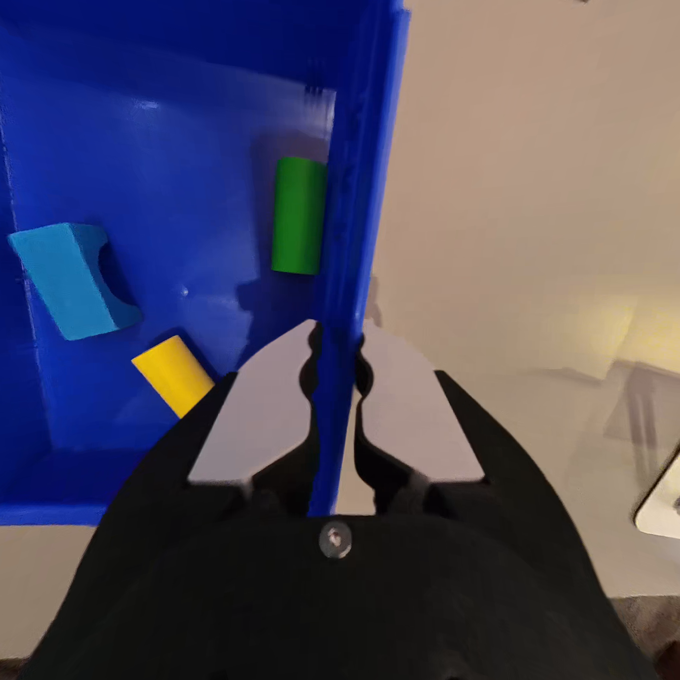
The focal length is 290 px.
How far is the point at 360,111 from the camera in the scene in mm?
121

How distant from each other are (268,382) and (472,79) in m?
0.227

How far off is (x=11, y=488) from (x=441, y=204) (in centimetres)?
33.7

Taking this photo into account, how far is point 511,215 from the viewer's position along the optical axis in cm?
20.8

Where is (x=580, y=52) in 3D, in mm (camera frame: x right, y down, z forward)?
(155, -185, 184)

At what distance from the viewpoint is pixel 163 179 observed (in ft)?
0.571

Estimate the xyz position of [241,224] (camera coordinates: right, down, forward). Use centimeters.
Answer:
(-6.5, -7.6, 18.7)

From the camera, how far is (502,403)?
255mm

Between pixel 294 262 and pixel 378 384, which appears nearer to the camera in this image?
pixel 378 384

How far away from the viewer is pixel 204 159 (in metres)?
0.174

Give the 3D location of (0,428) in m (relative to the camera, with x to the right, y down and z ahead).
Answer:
(-0.202, 0.052, 0.170)

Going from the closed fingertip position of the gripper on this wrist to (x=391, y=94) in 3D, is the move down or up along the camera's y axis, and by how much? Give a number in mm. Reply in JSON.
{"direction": "up", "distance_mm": 77}

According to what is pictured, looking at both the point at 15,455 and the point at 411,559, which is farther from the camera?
the point at 15,455

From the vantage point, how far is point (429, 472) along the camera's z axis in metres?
0.065

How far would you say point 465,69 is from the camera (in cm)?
17.9

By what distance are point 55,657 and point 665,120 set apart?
1.225 feet

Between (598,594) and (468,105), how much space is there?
242mm

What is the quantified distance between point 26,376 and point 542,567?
0.273 meters

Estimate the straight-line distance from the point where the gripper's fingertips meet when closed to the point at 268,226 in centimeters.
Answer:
9.4

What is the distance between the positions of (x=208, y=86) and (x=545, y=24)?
209mm

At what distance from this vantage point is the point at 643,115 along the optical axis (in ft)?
0.653

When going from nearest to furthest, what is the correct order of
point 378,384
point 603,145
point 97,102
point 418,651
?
point 418,651 → point 378,384 → point 97,102 → point 603,145

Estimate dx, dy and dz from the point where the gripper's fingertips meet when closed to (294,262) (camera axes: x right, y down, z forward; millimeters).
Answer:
(-26, -40, 27)

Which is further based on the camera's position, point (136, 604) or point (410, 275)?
point (410, 275)

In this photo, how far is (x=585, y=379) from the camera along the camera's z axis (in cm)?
25.8

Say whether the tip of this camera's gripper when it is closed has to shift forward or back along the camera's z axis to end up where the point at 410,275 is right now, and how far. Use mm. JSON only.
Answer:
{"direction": "forward", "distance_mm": 67}

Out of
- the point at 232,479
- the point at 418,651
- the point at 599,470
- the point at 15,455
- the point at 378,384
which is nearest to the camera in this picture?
the point at 418,651
